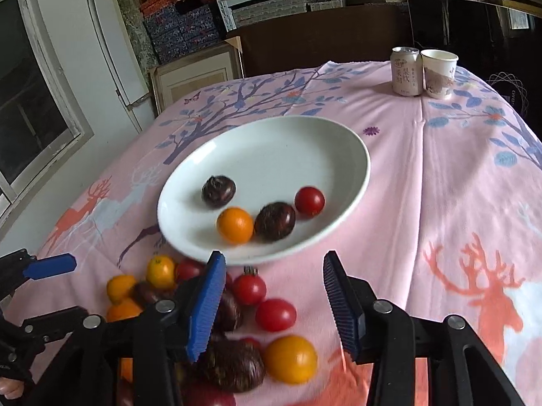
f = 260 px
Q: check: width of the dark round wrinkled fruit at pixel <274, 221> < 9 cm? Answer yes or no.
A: Yes
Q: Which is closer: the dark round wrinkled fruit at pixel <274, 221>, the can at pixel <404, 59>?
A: The dark round wrinkled fruit
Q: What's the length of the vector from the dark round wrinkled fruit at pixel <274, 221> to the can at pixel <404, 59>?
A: Roughly 38.6 cm
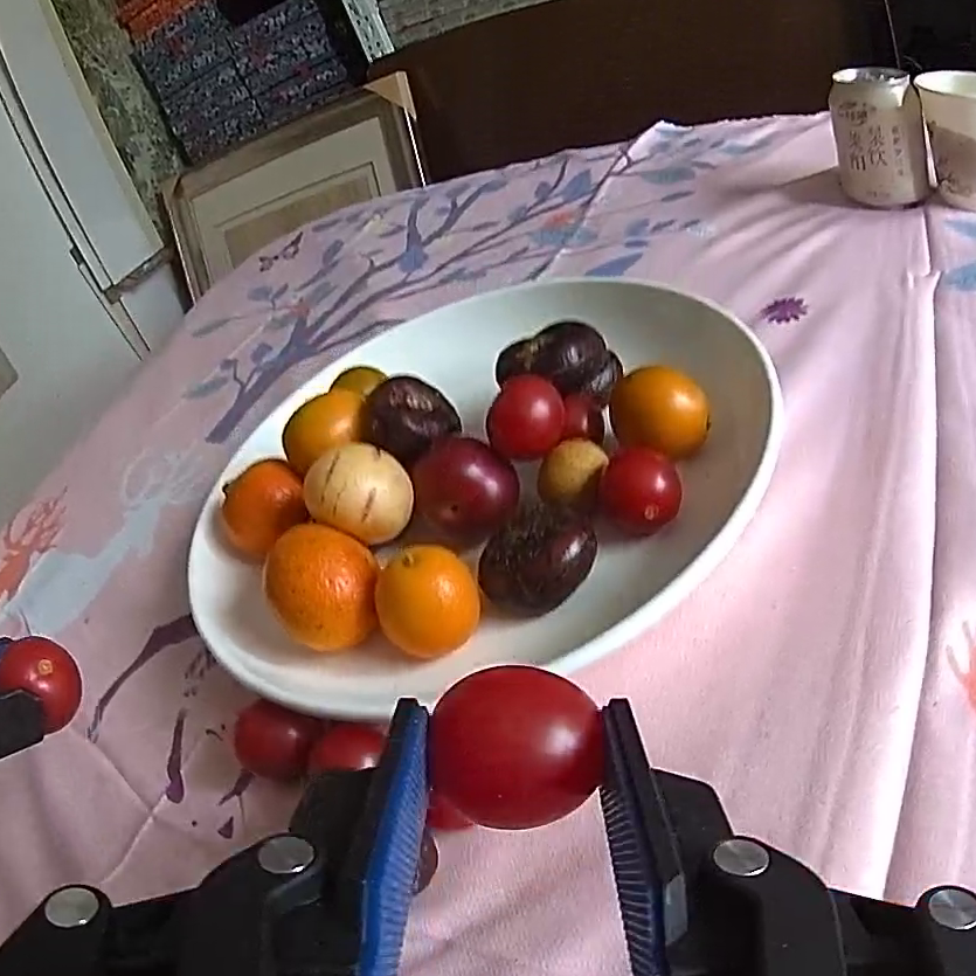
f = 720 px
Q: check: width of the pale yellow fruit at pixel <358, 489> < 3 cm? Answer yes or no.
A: No
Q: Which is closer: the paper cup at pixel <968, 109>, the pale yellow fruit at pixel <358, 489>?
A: The pale yellow fruit
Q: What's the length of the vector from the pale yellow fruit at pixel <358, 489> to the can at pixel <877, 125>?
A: Roughly 39.3 cm
